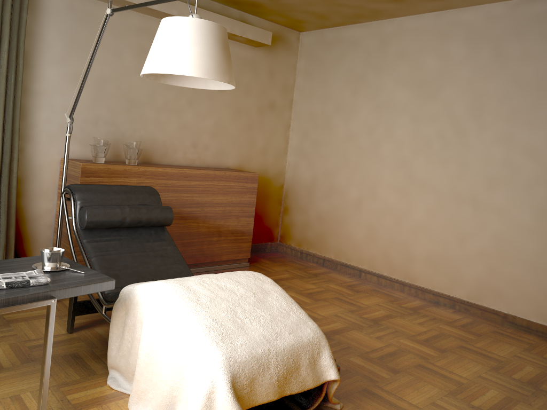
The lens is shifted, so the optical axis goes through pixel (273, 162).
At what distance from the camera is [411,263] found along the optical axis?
413 cm

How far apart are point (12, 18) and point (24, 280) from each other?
2055mm

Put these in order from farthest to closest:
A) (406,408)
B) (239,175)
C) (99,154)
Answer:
(239,175) → (99,154) → (406,408)

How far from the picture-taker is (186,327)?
1.81 m

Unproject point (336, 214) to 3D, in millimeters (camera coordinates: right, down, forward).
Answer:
(640, 524, 4769)

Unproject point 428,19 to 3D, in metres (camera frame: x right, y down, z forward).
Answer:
(1.37, -1.26, 4.15)

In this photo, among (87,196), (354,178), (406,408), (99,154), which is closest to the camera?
(406,408)

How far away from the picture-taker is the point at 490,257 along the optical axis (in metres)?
3.65

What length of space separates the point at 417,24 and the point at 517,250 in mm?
2091

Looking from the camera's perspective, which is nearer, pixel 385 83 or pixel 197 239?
pixel 197 239

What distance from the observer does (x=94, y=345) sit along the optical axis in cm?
251

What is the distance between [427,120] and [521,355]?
6.40 ft

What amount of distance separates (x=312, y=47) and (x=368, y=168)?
1.54 metres

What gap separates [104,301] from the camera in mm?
2375

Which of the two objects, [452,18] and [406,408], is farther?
[452,18]

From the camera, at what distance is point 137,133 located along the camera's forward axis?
4.07m

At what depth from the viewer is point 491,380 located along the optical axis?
2.58 m

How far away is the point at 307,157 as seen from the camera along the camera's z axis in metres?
5.11

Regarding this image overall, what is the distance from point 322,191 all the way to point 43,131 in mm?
2689

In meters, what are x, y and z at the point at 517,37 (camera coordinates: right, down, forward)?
(1.86, -0.96, 3.60)

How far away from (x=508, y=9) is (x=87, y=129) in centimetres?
344

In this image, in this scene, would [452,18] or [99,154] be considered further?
[452,18]

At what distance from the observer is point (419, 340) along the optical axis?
121 inches
